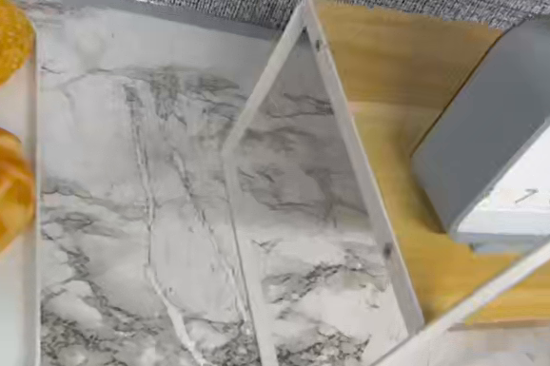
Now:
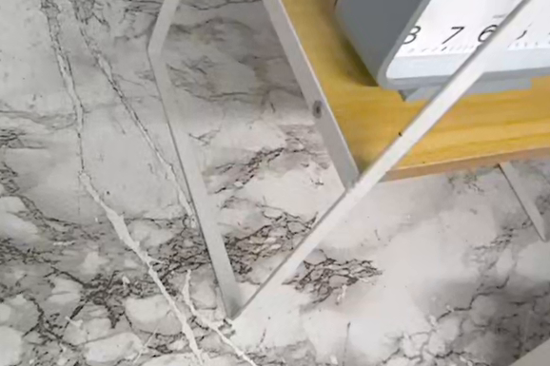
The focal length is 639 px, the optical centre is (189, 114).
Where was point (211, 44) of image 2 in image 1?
[281, 152]
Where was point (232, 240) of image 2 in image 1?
[285, 353]
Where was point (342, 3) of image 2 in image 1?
[420, 153]
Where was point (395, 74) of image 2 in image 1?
[467, 228]
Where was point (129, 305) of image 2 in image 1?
out of view
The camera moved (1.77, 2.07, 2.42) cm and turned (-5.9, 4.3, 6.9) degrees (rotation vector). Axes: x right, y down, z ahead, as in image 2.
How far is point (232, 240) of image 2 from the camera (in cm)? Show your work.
Match in image 1: (285, 353)
Lens distortion: small, but non-square pixels can throw off triangulation
Depth ≈ 41.1 cm
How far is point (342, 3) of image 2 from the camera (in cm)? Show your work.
Match in image 1: (420, 153)
Lens distortion: small, but non-square pixels can throw off triangulation
Depth ≈ 28.7 cm
